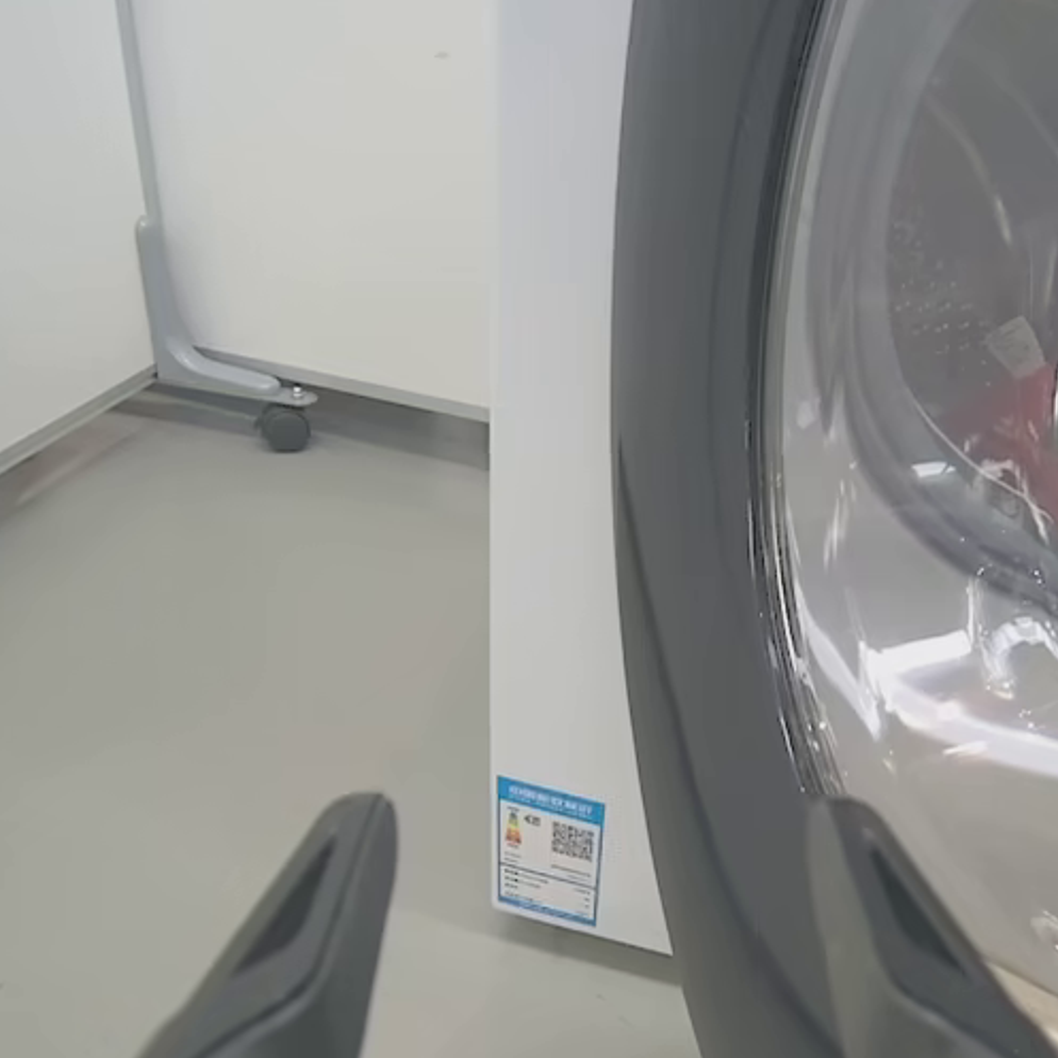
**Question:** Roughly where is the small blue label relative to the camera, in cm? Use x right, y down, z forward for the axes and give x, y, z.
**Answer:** (-3.7, 9.2, 57.4)

